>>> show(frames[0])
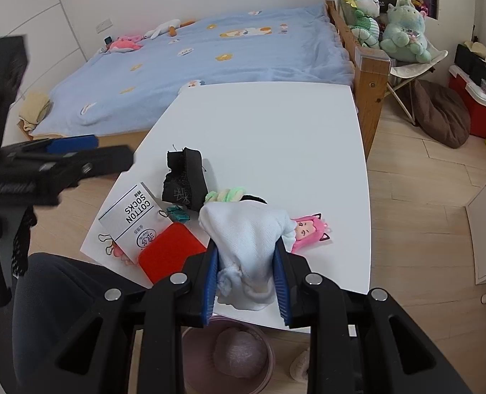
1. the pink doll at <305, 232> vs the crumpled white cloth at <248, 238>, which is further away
the pink doll
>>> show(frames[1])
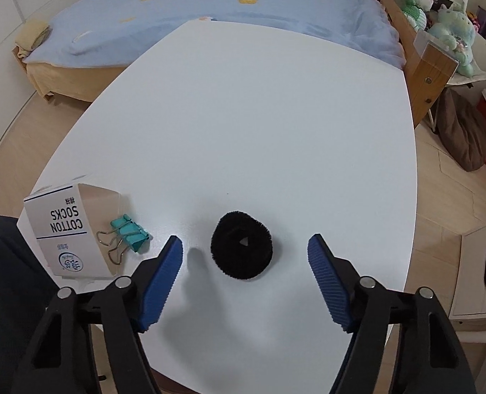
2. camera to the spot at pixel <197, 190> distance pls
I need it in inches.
5.9 inches
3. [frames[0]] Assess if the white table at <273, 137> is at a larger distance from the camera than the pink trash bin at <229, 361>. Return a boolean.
false
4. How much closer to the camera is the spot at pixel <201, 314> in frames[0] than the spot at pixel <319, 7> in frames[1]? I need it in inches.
15.3 inches
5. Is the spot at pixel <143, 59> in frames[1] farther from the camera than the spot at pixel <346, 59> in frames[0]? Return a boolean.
false
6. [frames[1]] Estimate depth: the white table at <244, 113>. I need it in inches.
6.9 inches
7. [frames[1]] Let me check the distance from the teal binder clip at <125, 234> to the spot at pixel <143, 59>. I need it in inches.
9.2 inches
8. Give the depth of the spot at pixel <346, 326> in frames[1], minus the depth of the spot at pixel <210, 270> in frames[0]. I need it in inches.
-1.0 inches
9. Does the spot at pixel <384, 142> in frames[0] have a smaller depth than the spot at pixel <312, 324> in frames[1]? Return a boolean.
false
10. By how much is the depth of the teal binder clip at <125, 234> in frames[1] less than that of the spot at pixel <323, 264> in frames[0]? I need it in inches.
2.3 inches
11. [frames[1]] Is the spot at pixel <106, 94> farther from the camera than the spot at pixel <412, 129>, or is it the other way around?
the spot at pixel <106, 94>
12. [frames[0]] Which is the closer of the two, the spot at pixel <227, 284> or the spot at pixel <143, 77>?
the spot at pixel <227, 284>
